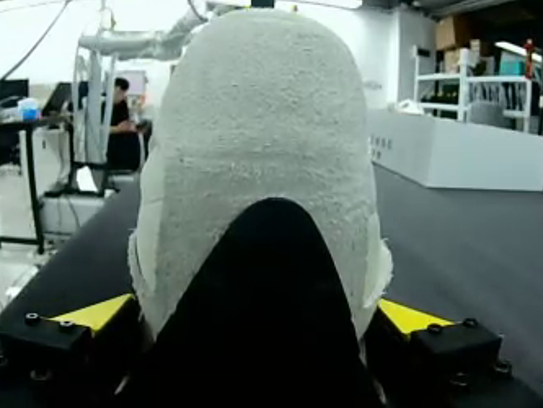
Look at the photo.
Camera-to-point <43, 142> range, in centimeters? Write numbers in words.
=> Two hundred three centimetres.
I need to know which is nearer the camera, point <158, 309> or point <398, 53>.
=> Point <158, 309>.
Which sits in front relative to the camera, point <519, 312> or point <525, 118>?
=> Point <519, 312>.
Could you estimate how far point <233, 74> is from the camera, in centimeters? Write numbers in words.
=> Eight centimetres.
